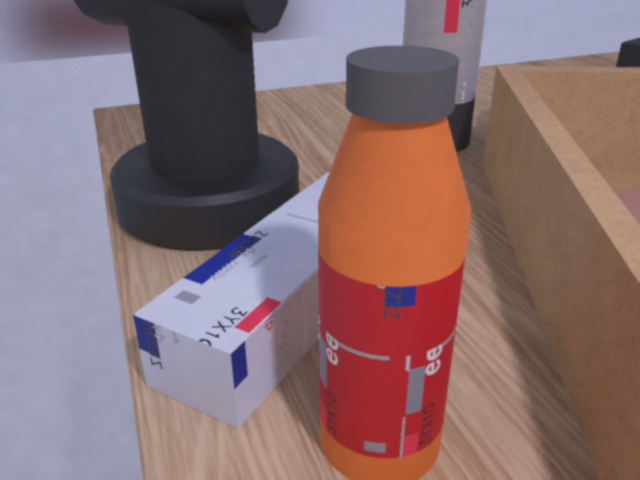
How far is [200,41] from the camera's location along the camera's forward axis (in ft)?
1.046

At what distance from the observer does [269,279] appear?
0.850 ft

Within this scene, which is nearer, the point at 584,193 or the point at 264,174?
the point at 584,193

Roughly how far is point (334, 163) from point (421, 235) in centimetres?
3.3

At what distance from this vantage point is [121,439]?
130.0cm

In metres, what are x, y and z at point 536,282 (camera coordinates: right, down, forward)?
(0.109, 0.021, 0.306)

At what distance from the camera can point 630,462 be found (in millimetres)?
193

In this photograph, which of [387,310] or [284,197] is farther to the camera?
[284,197]

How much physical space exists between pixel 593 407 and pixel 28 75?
4.266 meters

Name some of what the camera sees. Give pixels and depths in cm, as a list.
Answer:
- bottle (390,265): 16.9 cm

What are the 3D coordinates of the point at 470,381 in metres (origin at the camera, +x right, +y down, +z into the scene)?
(0.064, 0.061, 0.261)

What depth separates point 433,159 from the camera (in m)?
0.163

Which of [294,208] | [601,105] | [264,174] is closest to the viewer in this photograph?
[294,208]

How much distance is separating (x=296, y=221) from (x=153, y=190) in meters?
0.095

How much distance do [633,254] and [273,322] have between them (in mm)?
133

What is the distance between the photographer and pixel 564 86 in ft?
1.361

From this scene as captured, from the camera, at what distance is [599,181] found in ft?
0.845

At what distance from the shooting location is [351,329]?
0.606ft
